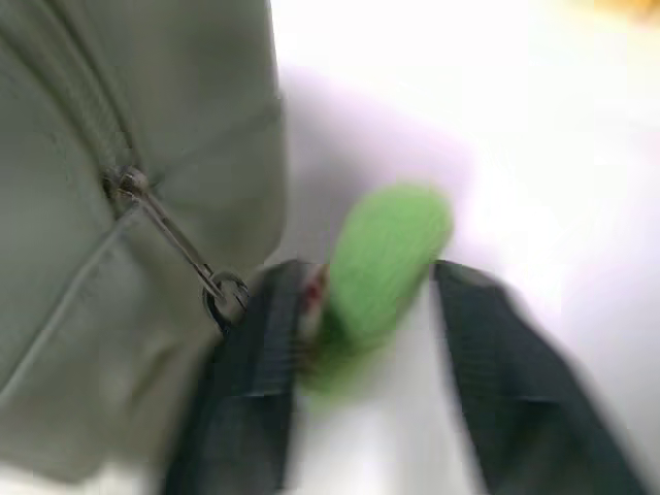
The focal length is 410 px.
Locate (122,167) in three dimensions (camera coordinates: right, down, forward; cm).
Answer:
(-3.9, -1.5, 7.8)

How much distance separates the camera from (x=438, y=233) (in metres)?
0.09

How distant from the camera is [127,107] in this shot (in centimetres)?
7.5

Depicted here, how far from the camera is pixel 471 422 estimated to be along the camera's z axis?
2.85 inches

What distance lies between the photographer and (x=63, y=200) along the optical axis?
7.1 centimetres

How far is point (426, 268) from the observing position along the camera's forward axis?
0.09 metres

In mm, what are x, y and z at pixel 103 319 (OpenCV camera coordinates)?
(-47, 15, 85)

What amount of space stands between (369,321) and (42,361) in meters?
0.07

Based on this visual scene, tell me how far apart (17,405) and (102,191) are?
45mm

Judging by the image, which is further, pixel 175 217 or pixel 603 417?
pixel 175 217

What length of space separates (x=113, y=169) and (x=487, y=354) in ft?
0.25

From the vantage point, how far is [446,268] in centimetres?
8.2

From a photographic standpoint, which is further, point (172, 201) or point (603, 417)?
point (172, 201)

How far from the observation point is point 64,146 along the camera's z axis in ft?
0.22

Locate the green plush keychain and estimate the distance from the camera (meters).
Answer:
[382, 263], 0.088 meters

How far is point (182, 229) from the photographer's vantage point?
3.70 inches
